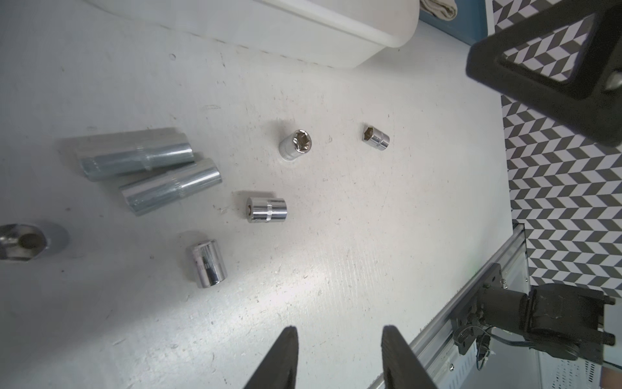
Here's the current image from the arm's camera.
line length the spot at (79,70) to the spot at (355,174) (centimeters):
20.1
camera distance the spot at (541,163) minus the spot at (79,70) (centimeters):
39.8
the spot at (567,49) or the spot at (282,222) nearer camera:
spot at (282,222)
